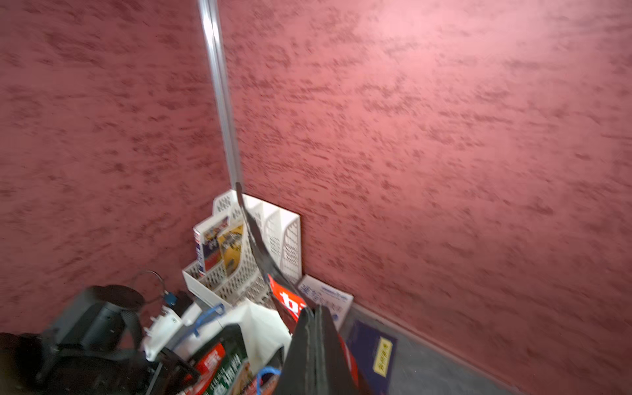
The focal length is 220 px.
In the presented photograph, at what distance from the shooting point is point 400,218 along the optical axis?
577 mm

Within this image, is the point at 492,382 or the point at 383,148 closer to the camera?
the point at 383,148

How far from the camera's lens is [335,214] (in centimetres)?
69.0

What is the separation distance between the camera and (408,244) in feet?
1.949

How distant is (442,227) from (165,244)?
798mm

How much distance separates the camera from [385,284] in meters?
0.694

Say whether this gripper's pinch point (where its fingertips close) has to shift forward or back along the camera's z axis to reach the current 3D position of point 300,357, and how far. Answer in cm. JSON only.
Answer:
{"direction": "back", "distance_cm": 2.8}

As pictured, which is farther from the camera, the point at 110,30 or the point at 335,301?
the point at 335,301

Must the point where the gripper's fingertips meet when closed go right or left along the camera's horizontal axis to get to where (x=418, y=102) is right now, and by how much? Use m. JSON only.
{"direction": "right", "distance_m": 0.217}

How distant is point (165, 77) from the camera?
591 millimetres

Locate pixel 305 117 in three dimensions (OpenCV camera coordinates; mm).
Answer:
(-17, -197, 612)

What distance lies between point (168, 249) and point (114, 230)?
0.550 feet

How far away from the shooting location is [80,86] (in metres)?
0.464

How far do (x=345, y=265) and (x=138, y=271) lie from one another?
2.072 feet

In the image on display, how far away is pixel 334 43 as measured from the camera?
49.8cm

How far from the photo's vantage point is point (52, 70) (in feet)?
1.403

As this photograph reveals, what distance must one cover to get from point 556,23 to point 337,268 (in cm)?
71.5

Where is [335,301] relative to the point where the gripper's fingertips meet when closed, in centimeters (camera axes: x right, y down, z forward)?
(8.1, 29.3, 66.8)

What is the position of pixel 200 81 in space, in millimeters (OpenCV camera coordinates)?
(-338, -317, 671)

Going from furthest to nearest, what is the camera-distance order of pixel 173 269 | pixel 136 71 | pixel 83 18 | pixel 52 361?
pixel 173 269
pixel 136 71
pixel 83 18
pixel 52 361

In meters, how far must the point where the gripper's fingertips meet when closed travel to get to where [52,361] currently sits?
0.351

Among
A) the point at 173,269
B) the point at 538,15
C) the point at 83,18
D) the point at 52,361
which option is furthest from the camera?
the point at 173,269

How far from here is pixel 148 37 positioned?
54.0 centimetres

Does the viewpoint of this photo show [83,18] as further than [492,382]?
No

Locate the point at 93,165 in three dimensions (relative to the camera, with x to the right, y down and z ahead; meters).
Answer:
(-0.503, -0.060, 0.509)

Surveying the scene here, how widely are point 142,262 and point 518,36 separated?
3.204 ft

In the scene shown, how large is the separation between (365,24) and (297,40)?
0.573 ft
